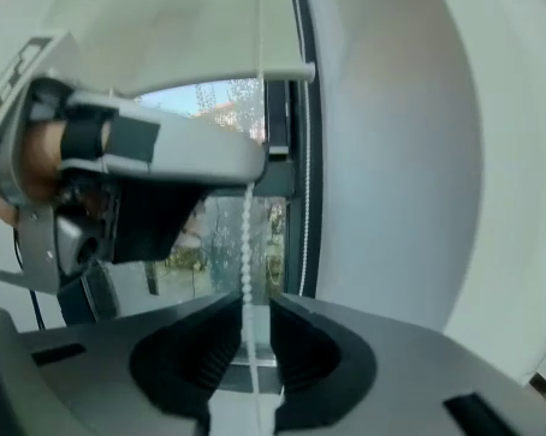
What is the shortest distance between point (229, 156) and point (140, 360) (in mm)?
85

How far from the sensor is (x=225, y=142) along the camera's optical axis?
0.075 m

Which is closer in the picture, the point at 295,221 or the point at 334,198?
the point at 334,198

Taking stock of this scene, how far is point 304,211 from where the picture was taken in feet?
0.948

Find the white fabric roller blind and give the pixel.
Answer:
[171, 11]

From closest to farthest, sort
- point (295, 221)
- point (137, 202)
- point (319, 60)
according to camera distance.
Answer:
point (137, 202) → point (319, 60) → point (295, 221)

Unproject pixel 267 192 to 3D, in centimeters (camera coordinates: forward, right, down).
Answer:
(32.4, -0.9, -4.5)

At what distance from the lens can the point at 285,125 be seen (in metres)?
0.285

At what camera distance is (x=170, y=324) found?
0.197 feet

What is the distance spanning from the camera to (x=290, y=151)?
0.304 metres

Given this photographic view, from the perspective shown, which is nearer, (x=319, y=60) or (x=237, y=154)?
(x=237, y=154)

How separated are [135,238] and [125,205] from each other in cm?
2.4

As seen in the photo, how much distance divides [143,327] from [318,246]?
0.268 meters

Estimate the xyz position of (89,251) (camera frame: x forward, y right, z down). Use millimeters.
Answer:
(74, -104, 21)

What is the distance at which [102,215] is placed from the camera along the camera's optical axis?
82 mm

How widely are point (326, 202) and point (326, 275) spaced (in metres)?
0.113

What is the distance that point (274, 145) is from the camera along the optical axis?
11.45 inches

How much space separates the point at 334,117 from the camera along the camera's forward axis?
0.219 metres
